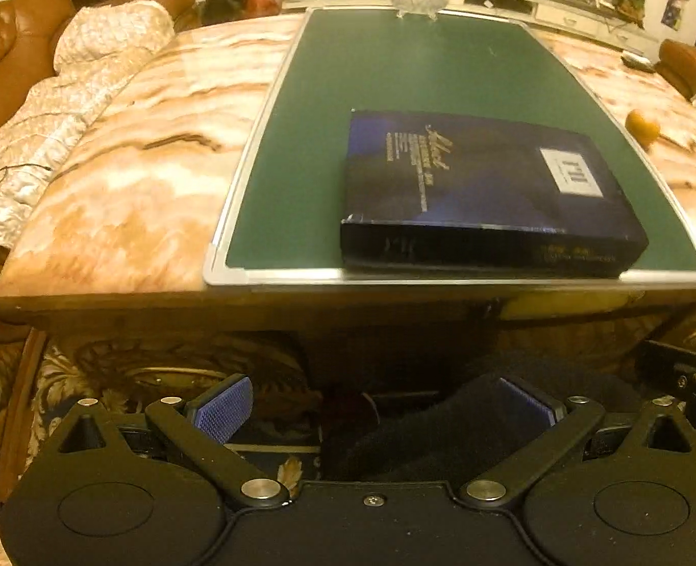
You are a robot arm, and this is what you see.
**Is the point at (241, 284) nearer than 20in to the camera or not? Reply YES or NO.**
YES

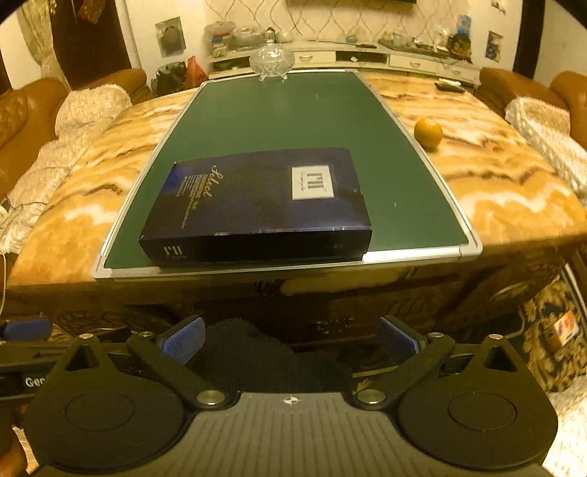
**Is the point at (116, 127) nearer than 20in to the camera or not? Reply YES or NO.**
NO

